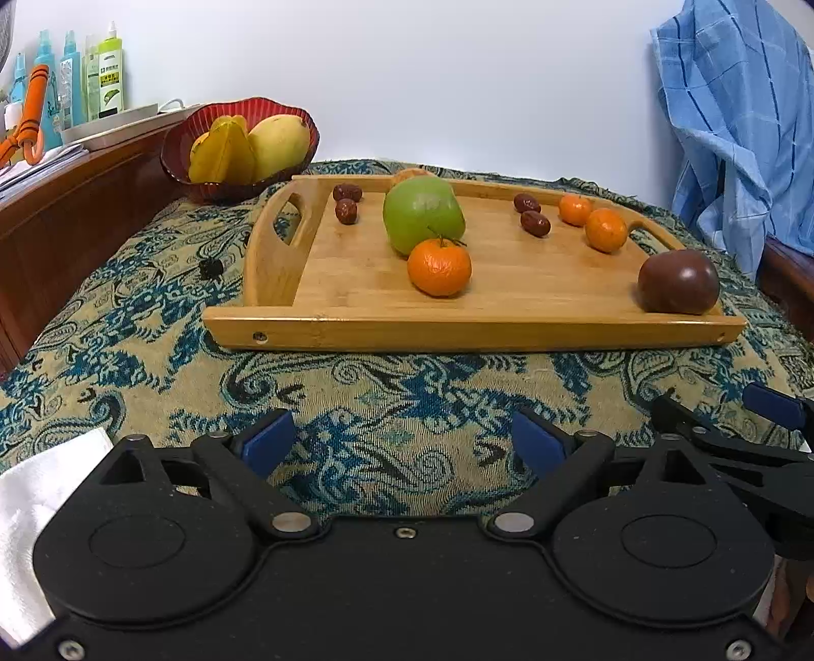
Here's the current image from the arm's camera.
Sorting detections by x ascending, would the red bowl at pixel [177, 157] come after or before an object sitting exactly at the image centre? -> Before.
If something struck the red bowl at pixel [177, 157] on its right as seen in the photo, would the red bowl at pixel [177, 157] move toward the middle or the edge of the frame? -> The edge.
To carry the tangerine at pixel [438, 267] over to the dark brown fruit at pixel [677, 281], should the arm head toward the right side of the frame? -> Yes.
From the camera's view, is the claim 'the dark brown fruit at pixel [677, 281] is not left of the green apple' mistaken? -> No.
